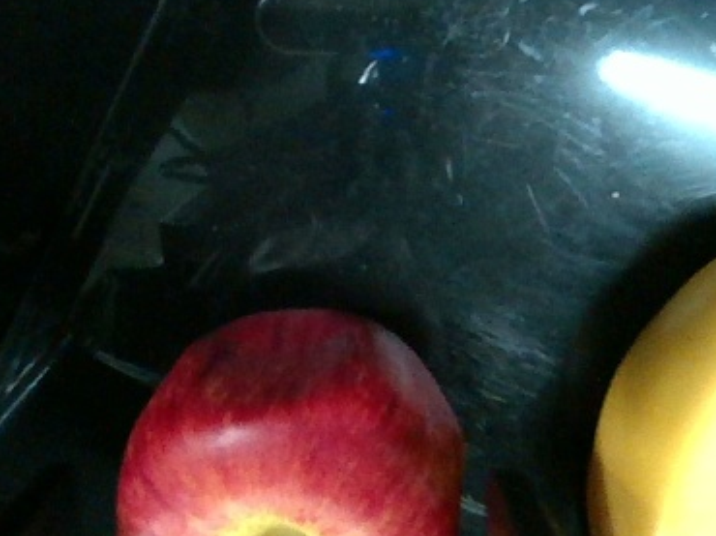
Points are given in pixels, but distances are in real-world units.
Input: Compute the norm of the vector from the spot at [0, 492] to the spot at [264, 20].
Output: About 147 mm.
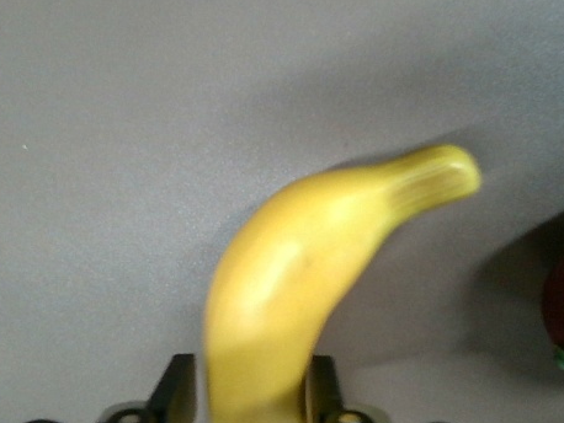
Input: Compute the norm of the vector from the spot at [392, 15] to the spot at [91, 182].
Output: About 132 mm.
